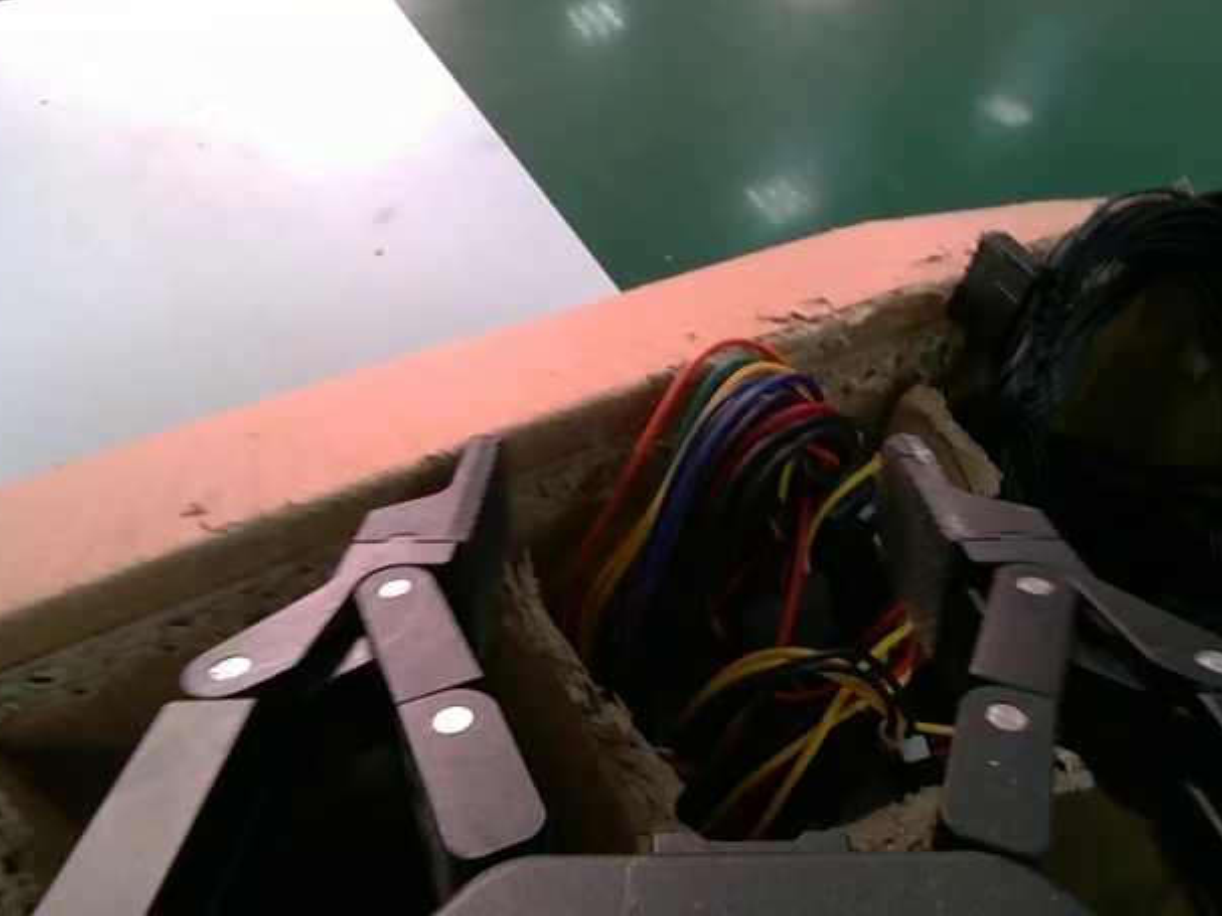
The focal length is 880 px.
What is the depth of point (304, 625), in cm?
10.8
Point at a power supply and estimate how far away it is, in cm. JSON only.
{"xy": [764, 554], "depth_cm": 17.6}
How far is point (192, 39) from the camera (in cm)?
67.9
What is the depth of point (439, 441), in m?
0.169
